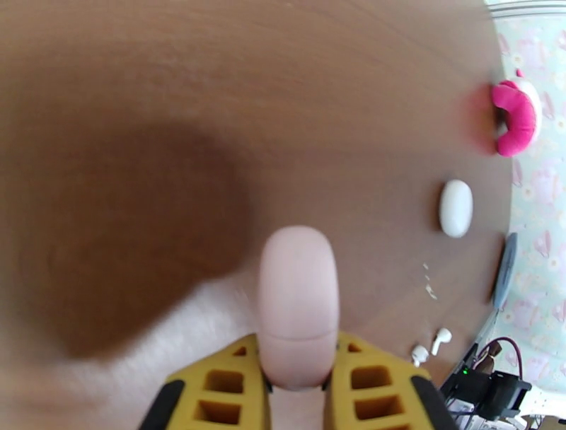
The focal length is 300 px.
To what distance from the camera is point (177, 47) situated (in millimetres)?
95

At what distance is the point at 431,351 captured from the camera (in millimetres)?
273

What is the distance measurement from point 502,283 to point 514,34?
0.596 meters

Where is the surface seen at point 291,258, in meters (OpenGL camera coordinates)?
(0.000, -0.013, -0.069)

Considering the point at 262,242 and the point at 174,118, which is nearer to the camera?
the point at 174,118

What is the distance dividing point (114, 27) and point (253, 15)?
0.062 m

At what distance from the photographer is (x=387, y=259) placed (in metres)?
0.188

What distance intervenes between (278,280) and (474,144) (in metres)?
0.326

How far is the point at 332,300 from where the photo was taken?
6.7 centimetres

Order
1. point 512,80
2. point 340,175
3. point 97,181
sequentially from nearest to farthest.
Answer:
point 97,181 < point 340,175 < point 512,80

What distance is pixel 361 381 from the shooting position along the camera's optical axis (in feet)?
0.224

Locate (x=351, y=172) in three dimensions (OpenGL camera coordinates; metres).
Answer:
(0.033, 0.016, -0.158)

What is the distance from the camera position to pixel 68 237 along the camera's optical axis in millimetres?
78

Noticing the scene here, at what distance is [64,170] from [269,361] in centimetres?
8.6

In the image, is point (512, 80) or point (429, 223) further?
point (512, 80)

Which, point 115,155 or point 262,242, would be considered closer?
point 115,155

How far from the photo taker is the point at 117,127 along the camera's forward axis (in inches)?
3.40

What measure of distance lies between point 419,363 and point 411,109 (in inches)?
9.30

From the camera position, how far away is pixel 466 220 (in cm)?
23.1

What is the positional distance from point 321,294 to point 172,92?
0.085 metres

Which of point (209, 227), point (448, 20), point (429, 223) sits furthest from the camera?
point (448, 20)

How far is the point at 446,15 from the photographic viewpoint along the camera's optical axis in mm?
248

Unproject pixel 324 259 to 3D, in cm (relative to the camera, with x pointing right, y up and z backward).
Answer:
(0.8, -1.4, -7.0)
